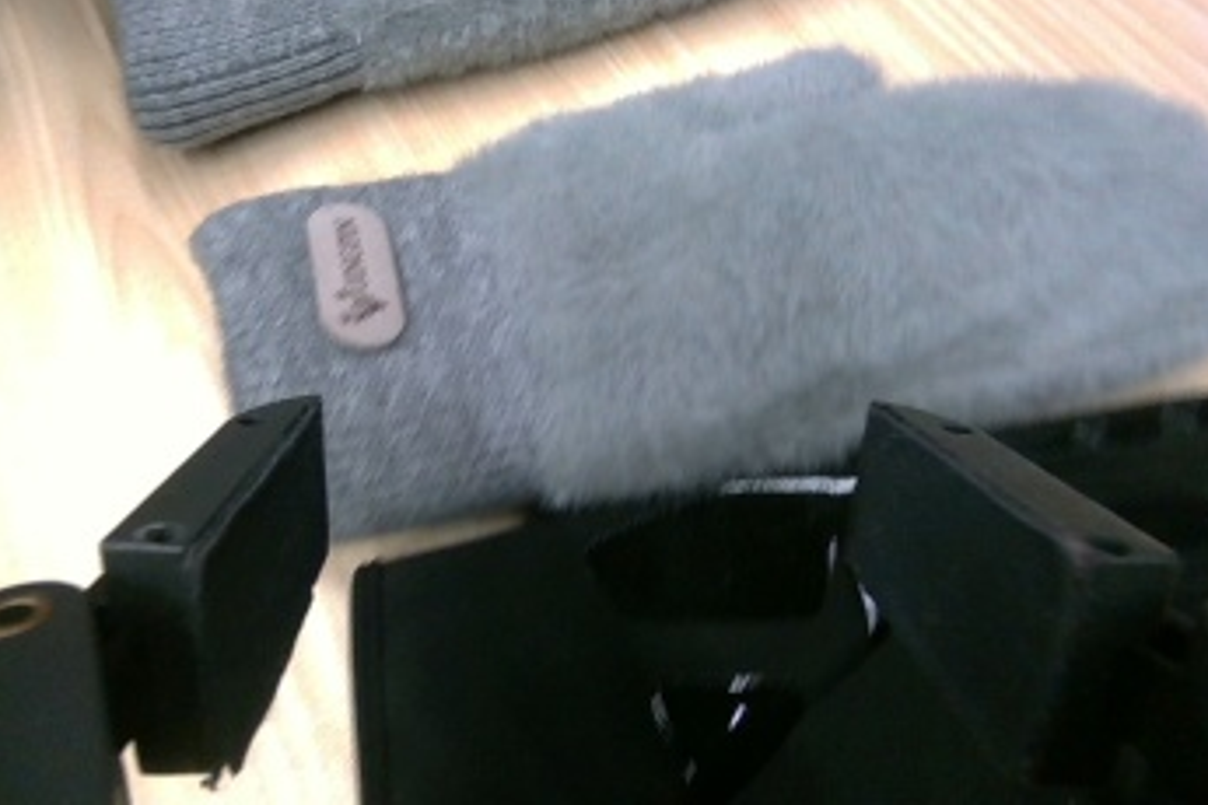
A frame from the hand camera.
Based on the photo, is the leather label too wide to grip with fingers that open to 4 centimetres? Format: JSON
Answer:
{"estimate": false}
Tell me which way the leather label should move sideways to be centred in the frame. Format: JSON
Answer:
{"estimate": "right"}
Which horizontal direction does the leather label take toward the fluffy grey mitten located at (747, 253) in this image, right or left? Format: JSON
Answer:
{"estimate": "right"}
